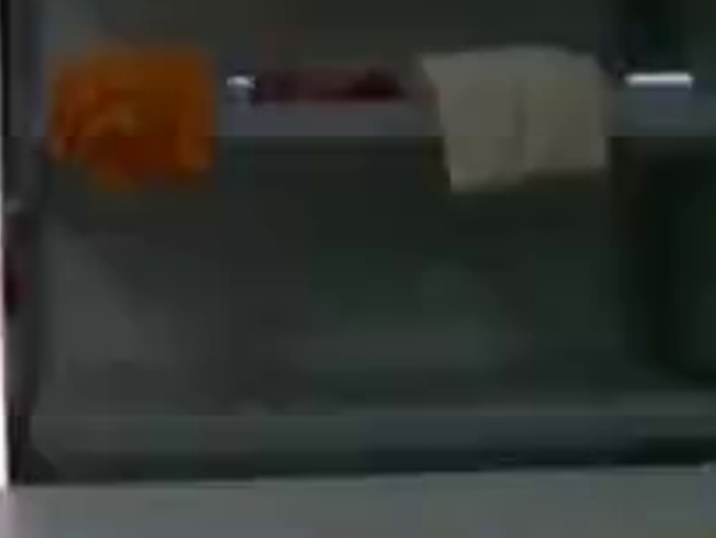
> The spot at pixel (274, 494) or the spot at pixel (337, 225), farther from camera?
Probably the spot at pixel (337, 225).
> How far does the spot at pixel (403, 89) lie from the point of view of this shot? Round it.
Looks like 1.5 m.
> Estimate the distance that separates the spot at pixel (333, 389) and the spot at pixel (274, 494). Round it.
About 0.8 m, straight-line.
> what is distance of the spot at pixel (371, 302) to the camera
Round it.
Somewhere near 1.7 m.
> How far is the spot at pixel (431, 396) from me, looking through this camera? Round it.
Depth: 1.5 m.
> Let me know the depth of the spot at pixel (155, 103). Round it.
The spot at pixel (155, 103) sits about 1.3 m away.
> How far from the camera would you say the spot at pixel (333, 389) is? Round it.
The spot at pixel (333, 389) sits about 1.5 m away.
